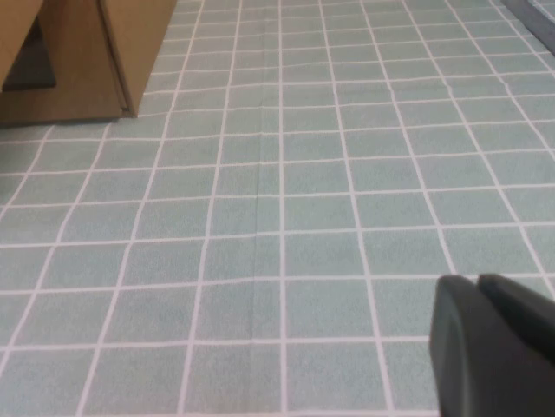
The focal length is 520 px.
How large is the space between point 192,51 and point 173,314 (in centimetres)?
34.3

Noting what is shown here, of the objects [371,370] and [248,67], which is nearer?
[371,370]

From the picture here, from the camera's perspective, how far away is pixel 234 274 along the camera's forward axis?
11.80 inches

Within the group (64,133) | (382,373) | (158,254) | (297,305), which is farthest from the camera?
(64,133)

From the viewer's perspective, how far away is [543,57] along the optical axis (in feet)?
1.561

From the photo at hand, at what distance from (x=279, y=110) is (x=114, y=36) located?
0.459 ft

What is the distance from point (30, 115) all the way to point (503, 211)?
0.370 meters

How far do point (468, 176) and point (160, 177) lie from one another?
21.3 centimetres

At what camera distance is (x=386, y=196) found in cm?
34.3

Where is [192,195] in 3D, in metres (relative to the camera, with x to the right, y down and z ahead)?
(-0.054, -0.013, 0.359)

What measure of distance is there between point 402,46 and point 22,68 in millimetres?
342

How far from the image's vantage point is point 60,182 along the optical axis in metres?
0.382

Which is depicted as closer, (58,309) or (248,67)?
(58,309)

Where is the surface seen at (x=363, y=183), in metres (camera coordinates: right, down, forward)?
(0.063, -0.021, 0.355)

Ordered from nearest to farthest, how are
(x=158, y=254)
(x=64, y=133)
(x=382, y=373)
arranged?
(x=382, y=373) → (x=158, y=254) → (x=64, y=133)

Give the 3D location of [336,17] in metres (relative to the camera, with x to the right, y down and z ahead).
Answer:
(0.073, -0.217, 0.580)

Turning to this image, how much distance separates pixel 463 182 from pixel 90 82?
0.962 ft

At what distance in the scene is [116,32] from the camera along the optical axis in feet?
1.340

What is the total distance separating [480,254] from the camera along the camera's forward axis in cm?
29.8

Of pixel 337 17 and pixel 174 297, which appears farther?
pixel 337 17

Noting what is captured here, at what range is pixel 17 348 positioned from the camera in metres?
0.272

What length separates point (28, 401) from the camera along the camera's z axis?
0.248 meters

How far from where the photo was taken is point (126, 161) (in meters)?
0.397
